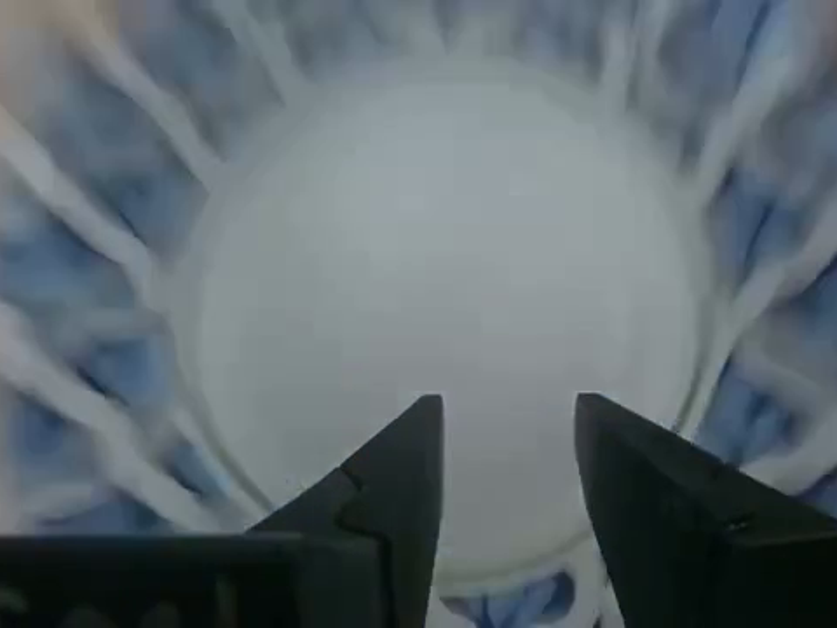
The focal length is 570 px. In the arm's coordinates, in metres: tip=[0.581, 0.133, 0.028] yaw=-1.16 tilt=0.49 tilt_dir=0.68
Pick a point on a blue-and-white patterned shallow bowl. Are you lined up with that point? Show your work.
Blue-and-white patterned shallow bowl: at (792, 129)
Spot straight below the gripper: (513, 407)
Error right in the image ≈ 0.067 m
Error up in the image ≈ 0.066 m
Image right, in the arm's axes = (cos(yaw), sin(yaw)) = (cos(-1.16), sin(-1.16)) = (0.399, -0.917)
Image up, in the arm's axes = (-sin(yaw), cos(yaw)) = (0.917, 0.399)
Move = error right × image right + error up × image up = 0.067 × (0.399, -0.917) + 0.066 × (0.917, 0.399) = (0.087, -0.035) m
Target = tip + move = (0.581, 0.133) + (0.087, -0.035) = (0.668, 0.098) m
Length of the move = √(0.087² + (-0.035)²) = 0.094 m
Lined up (within 0.02 m)? 0.094 ≥ 0.02, so no
